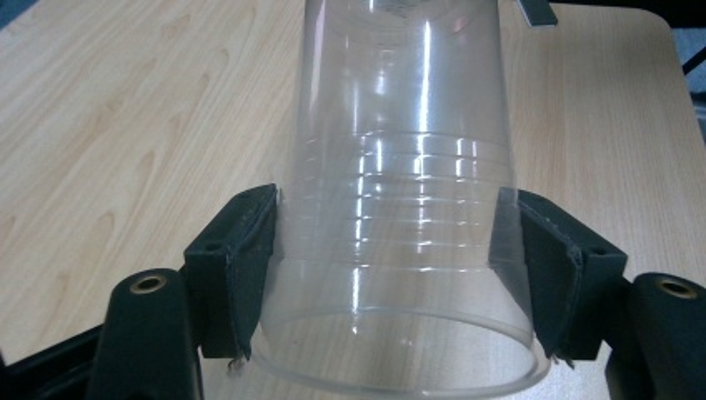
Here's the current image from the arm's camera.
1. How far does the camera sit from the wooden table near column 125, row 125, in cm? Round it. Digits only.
27
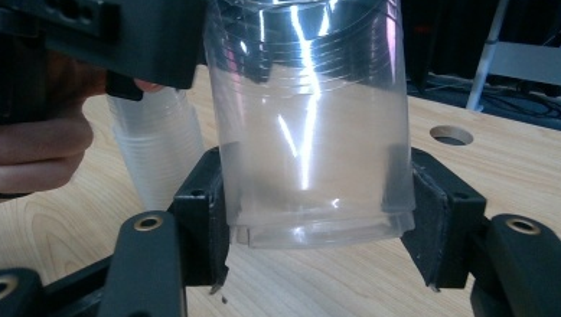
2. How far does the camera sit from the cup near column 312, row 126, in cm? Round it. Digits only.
7
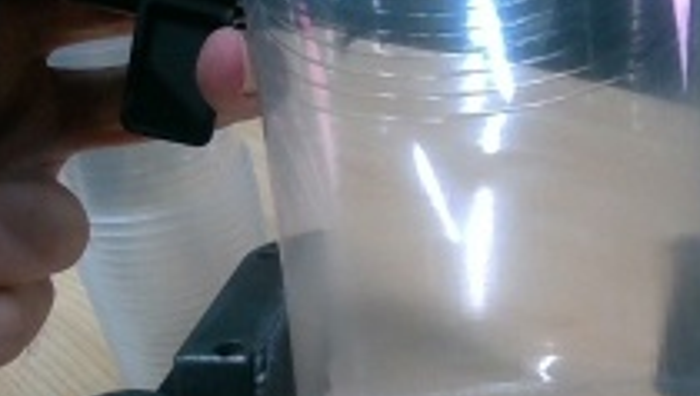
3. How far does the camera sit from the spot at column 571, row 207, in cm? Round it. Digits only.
7
